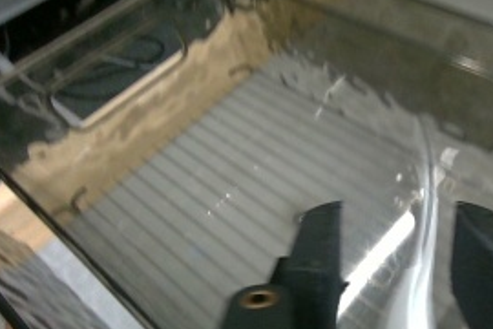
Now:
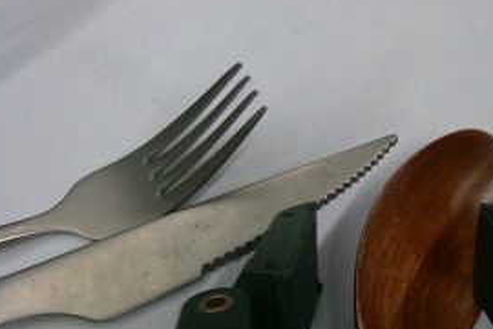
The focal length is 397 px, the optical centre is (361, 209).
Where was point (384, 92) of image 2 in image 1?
out of view
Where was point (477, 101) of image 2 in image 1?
out of view
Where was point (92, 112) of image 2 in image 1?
out of view
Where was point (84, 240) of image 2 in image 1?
out of view
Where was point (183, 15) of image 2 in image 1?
out of view
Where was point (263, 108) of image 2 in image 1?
out of view
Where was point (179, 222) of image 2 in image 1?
out of view
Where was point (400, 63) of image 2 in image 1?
out of view
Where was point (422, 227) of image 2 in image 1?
moved
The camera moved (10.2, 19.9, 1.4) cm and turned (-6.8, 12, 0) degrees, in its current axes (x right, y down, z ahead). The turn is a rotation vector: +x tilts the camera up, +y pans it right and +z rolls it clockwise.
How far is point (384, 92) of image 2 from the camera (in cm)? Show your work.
Same point in image 1: out of view, so can't triangulate
Estimated depth ≈ 13.7 cm
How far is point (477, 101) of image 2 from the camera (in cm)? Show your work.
Same point in image 1: out of view, so can't triangulate
Estimated depth ≈ 14.0 cm
